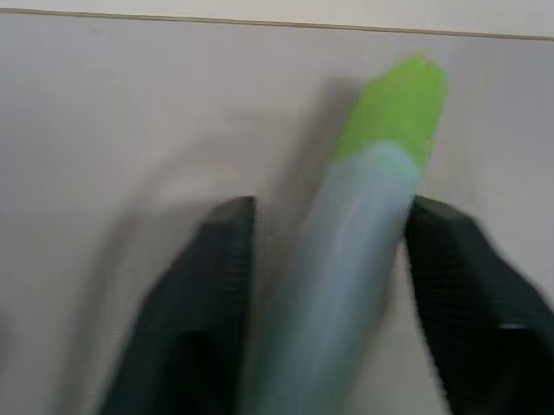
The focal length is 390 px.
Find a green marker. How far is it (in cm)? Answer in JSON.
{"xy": [323, 311], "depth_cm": 7.7}
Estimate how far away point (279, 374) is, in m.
0.074
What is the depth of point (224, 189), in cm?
10.8
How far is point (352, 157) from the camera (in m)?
0.095
